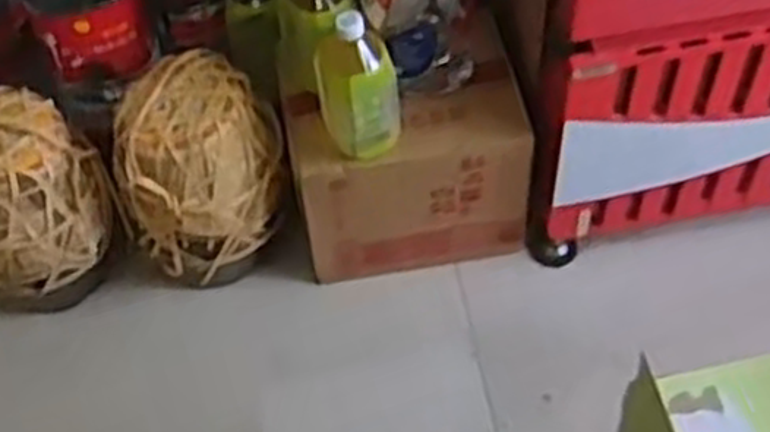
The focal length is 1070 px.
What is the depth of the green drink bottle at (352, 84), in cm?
123.6
